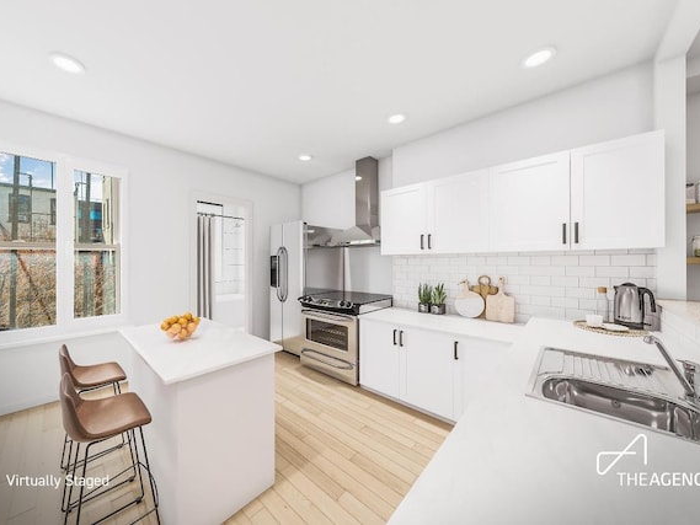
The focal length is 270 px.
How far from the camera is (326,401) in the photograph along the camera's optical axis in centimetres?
274

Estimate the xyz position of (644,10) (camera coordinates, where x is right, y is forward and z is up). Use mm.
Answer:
(1677, 1471, 1432)

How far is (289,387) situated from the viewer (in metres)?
3.05

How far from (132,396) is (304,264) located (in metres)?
2.34

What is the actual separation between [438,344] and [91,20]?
3153 mm

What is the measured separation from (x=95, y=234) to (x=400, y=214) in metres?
3.30

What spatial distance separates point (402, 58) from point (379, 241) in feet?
5.98

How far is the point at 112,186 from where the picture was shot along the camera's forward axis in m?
3.14

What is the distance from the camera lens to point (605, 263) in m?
2.01

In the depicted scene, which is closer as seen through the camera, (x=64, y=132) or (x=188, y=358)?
(x=188, y=358)

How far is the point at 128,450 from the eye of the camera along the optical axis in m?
2.13

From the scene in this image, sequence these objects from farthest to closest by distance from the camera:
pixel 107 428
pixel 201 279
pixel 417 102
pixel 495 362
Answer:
pixel 201 279
pixel 417 102
pixel 495 362
pixel 107 428

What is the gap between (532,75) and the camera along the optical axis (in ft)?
6.57

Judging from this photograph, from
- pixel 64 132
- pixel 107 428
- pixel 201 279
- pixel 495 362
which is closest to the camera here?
pixel 107 428

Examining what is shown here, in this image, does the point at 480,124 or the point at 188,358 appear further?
the point at 480,124

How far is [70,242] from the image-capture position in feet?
9.43

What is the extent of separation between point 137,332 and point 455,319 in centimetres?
266

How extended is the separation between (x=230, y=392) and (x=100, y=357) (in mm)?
2538

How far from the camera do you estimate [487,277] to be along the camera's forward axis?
2579mm

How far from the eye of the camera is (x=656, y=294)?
1809 millimetres

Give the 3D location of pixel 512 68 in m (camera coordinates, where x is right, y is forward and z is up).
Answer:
(1.20, 1.93, 1.42)

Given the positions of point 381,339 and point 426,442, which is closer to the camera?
point 426,442

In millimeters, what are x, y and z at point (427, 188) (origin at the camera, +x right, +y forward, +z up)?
(798, 2713, 746)
